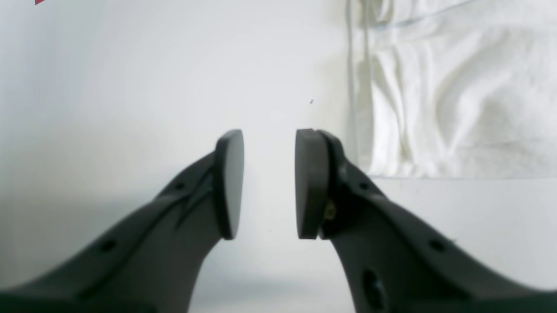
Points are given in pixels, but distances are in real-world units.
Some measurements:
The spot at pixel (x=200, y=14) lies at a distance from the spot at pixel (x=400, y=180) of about 21 centimetres.
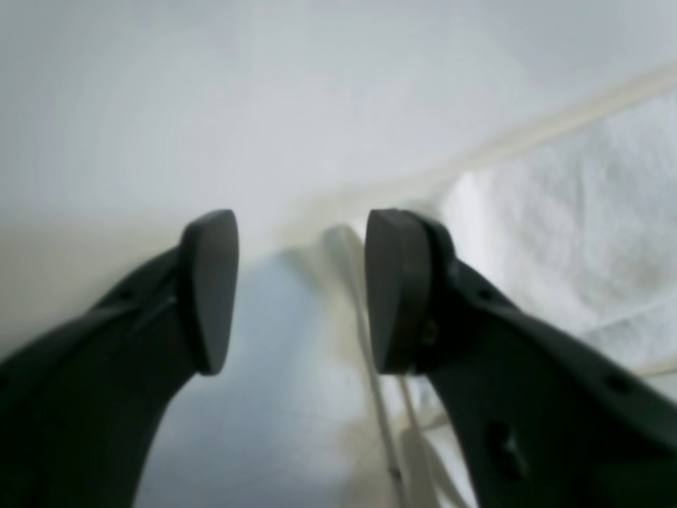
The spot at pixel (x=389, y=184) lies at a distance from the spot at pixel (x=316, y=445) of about 11 centimetres.
